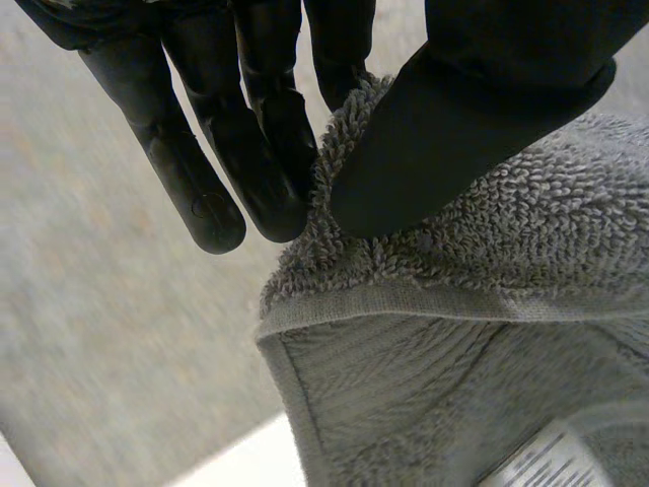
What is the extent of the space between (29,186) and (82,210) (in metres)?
0.082

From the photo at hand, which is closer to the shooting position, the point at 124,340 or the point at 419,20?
the point at 124,340

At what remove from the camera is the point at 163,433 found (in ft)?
2.144

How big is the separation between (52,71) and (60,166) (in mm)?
151

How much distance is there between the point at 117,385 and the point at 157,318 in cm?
12.2

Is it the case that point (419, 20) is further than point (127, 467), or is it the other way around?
point (419, 20)

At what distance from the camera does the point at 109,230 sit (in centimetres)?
63.9

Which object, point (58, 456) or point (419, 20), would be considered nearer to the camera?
point (58, 456)

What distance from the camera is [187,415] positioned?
0.663 meters

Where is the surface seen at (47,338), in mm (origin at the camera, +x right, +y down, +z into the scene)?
(-434, 143, 614)

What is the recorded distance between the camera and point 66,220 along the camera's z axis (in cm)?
62.4

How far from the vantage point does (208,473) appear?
0.630 metres

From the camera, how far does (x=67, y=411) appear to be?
619 mm

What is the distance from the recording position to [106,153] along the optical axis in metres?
0.641

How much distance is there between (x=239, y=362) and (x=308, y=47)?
0.582 m

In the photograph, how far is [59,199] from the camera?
622mm

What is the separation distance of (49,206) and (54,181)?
0.041m

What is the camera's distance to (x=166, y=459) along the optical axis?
0.654 m

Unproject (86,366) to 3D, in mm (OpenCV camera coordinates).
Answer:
(-379, 191, 627)

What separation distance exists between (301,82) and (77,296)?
52.6cm

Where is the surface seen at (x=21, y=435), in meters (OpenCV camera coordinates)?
(-0.464, 0.289, 0.604)
